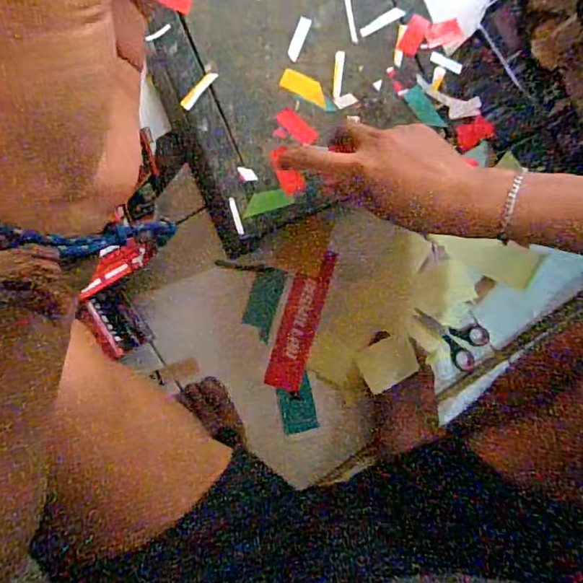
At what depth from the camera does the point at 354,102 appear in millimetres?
512

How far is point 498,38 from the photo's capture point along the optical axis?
0.602 meters

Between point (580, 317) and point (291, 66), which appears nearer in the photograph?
point (580, 317)

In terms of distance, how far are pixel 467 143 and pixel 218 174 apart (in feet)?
0.838

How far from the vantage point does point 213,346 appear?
69.2 centimetres

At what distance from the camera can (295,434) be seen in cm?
71.0

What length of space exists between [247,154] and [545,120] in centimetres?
36.6

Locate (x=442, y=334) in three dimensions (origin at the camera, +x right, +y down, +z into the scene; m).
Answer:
(0.217, 0.062, 0.745)

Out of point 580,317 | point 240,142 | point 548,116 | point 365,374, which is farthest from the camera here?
point 365,374

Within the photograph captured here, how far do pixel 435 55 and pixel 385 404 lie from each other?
1.390ft

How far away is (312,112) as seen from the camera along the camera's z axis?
1.661ft

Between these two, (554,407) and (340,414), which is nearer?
(554,407)

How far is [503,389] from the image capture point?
490 millimetres

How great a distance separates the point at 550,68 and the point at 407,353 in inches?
15.12

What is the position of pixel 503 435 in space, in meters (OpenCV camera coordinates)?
(0.199, 0.135, 0.488)

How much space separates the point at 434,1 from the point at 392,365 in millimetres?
523

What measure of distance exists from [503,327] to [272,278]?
348 mm

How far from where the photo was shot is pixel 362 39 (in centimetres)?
51.7

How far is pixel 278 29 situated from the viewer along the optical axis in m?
0.506

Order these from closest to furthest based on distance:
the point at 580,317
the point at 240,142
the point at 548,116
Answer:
the point at 580,317 → the point at 240,142 → the point at 548,116

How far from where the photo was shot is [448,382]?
738 millimetres

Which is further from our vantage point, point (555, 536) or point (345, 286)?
point (345, 286)

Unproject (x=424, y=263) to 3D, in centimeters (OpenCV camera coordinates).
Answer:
(18.9, -3.9, 73.6)
